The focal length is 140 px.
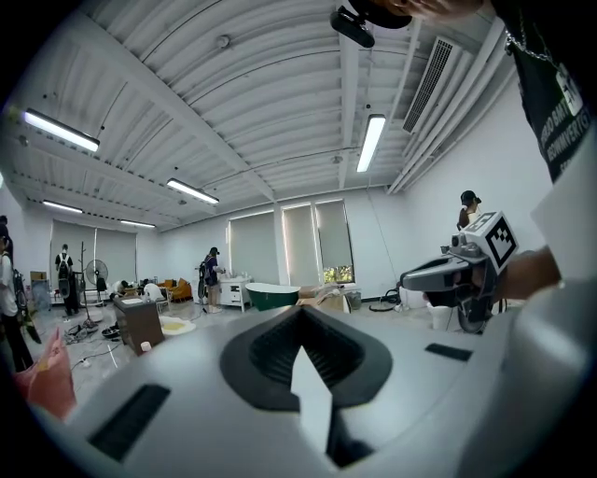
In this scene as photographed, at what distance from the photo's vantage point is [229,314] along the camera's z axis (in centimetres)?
297.6

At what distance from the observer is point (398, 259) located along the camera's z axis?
9.686ft

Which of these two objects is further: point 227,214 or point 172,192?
point 227,214

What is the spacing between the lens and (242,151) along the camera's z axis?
196.8 centimetres

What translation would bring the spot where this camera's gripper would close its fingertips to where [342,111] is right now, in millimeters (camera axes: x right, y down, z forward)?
(519, -1573, 1199)

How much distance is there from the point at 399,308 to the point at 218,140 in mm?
4034

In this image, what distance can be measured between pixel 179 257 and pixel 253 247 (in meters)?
3.311

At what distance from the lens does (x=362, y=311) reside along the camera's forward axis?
2.542 m

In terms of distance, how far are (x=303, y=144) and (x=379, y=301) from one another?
11.797 ft

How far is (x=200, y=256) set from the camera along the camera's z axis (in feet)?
13.779

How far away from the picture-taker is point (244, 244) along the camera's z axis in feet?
13.089

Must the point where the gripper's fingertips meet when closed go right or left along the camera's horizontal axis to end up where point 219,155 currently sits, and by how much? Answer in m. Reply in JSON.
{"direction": "left", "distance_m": 1.138}

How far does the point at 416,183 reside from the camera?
2.424m

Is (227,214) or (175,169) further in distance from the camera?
(227,214)

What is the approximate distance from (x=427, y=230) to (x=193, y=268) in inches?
265.92

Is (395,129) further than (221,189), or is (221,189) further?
(221,189)

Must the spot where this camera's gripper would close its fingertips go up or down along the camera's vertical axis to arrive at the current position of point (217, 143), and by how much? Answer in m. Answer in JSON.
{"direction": "up", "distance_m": 1.339}

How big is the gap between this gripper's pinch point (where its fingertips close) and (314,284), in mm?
3568

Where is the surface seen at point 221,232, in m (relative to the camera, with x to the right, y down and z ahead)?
(-2.452, -0.162, 4.134)

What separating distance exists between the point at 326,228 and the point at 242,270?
2.677 m

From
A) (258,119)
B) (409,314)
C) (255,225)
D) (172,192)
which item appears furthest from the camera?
(255,225)

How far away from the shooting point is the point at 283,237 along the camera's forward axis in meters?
3.677

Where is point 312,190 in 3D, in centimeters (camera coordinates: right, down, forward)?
(32.3, -116.2, 335.3)

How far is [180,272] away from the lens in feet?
14.185

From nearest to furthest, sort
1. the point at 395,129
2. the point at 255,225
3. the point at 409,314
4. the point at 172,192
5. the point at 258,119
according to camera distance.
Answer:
the point at 258,119 < the point at 395,129 < the point at 409,314 < the point at 172,192 < the point at 255,225

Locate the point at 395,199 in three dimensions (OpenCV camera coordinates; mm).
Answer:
(2469, -986, 3102)

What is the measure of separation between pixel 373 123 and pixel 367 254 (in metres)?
2.728
